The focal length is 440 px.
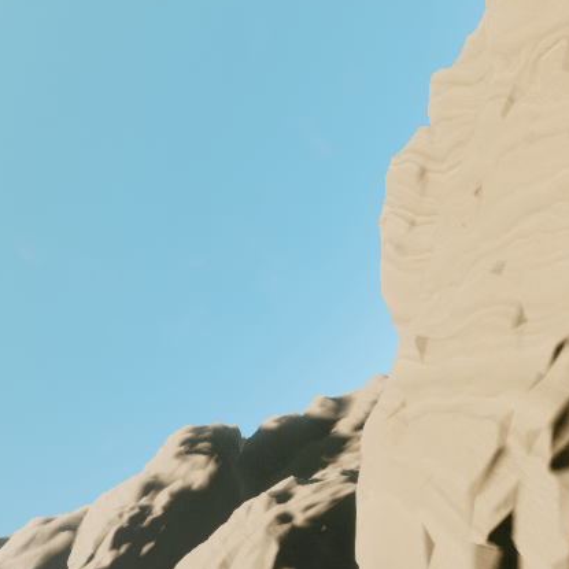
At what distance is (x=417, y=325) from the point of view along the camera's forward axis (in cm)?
1881

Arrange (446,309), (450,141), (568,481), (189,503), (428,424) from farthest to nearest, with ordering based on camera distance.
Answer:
(189,503), (450,141), (446,309), (428,424), (568,481)

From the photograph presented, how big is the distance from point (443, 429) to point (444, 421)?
0.22 meters

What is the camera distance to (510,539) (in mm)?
8487

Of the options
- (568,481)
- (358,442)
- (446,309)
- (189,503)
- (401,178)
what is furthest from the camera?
(358,442)

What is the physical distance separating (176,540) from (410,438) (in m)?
65.2

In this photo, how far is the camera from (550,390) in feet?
26.5

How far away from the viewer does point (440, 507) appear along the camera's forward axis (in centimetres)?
947

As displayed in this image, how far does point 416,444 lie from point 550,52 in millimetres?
14269

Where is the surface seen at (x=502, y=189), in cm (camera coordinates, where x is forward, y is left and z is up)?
(1517, -813, 352)

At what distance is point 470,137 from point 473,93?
2647 millimetres

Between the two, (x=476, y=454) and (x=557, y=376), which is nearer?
(x=557, y=376)

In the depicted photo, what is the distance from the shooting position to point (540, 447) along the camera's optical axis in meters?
7.88

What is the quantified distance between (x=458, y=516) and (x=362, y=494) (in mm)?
5128

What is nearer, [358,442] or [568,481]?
[568,481]

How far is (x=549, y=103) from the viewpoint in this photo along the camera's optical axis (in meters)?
14.7

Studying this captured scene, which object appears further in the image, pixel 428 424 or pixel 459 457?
pixel 428 424

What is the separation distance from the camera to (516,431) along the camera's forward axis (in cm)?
820

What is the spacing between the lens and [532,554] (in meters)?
8.03

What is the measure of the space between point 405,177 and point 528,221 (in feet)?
41.4

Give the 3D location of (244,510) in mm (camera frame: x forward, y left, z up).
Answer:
(56854, 4386, -28071)

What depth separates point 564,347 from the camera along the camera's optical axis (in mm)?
8283

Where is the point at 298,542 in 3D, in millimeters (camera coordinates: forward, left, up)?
(48626, -1928, -27771)
